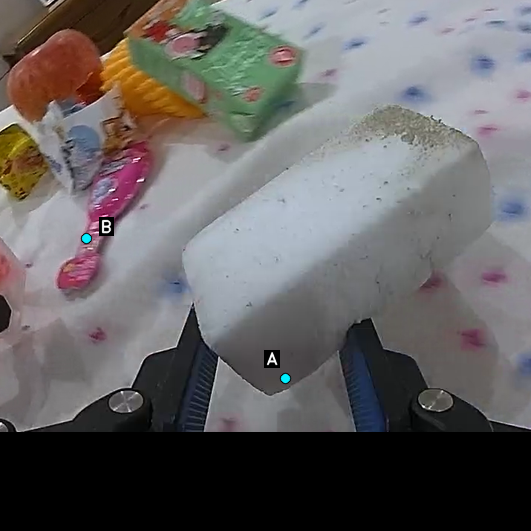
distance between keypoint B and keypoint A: 167 mm
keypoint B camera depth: 236 mm
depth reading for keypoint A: 108 mm
